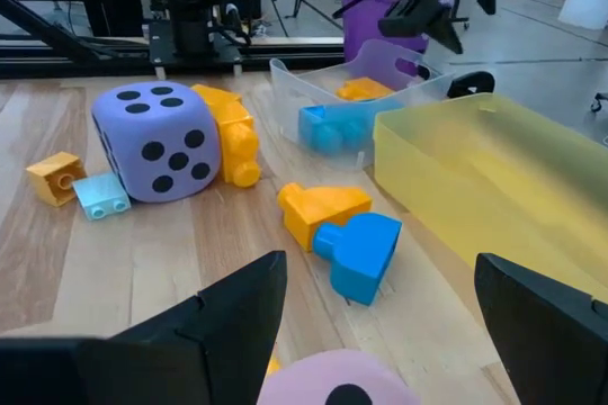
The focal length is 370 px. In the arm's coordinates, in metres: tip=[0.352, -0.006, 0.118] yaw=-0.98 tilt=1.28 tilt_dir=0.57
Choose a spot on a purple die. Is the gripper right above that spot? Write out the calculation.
Purple die: at (151, 114)
Where the gripper would land: (363, 363)
Gap right in the image: about -0.159 m
Gap up in the image: about 0.186 m
Image right, in the arm's axes = (cos(yaw), sin(yaw)) = (cos(-0.98), sin(-0.98)) = (0.557, -0.830)
Image up, in the arm's axes = (-sin(yaw), cos(yaw)) = (0.830, 0.557)
Move = gap right * image right + gap up * image up = -0.159 * (0.557, -0.830) + 0.186 * (0.830, 0.557) = (0.066, 0.236) m
Goal = tip + move = (0.352, -0.006) + (0.066, 0.236) = (0.418, 0.230) m
Length of the move = sqrt(0.066^2 + 0.236^2) = 0.245 m
Lined up (within 0.02 m)? 0.245 >= 0.02, so no
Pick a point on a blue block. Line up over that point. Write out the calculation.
Blue block: at (356, 246)
Where the gripper would land: (363, 363)
Gap right in the image: about 0.003 m
Gap up in the image: about 0.114 m
Image right, in the arm's axes = (cos(yaw), sin(yaw)) = (cos(-0.98), sin(-0.98)) = (0.557, -0.830)
Image up, in the arm's axes = (-sin(yaw), cos(yaw)) = (0.830, 0.557)
Move = gap right * image right + gap up * image up = 0.003 * (0.557, -0.830) + 0.114 * (0.830, 0.557) = (0.096, 0.061) m
Goal = tip + move = (0.352, -0.006) + (0.096, 0.061) = (0.448, 0.055) m
Length of the move = sqrt(0.096^2 + 0.061^2) = 0.114 m
Lined up to begin with (within 0.02 m)? 0.114 >= 0.02, so no
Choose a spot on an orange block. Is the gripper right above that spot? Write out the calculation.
Orange block: at (314, 206)
Where the gripper would land: (363, 363)
Gap right in the image: about -0.030 m
Gap up in the image: about 0.153 m
Image right, in the arm's axes = (cos(yaw), sin(yaw)) = (cos(-0.98), sin(-0.98)) = (0.557, -0.830)
Image up, in the arm's axes = (-sin(yaw), cos(yaw)) = (0.830, 0.557)
Move = gap right * image right + gap up * image up = -0.030 * (0.557, -0.830) + 0.153 * (0.830, 0.557) = (0.110, 0.110) m
Goal = tip + move = (0.352, -0.006) + (0.110, 0.110) = (0.462, 0.104) m
Length of the move = sqrt(0.110^2 + 0.110^2) = 0.156 m
Lined up (within 0.02 m)? 0.156 >= 0.02, so no
